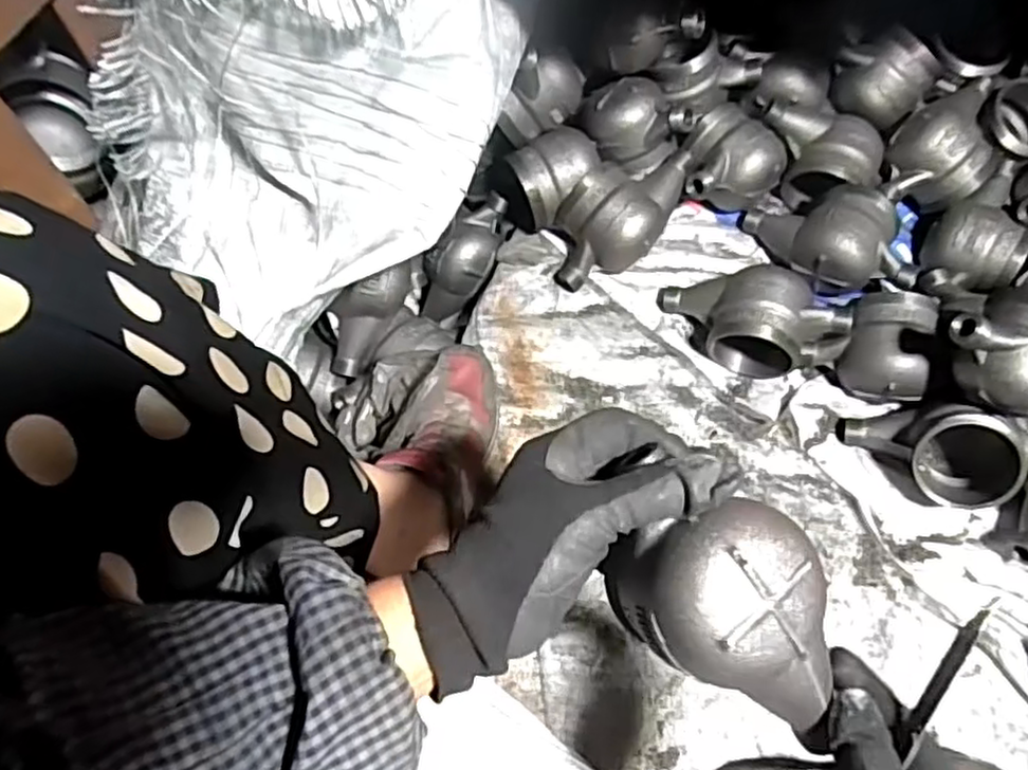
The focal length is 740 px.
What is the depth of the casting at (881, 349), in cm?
65.3
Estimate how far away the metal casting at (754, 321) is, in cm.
66.5
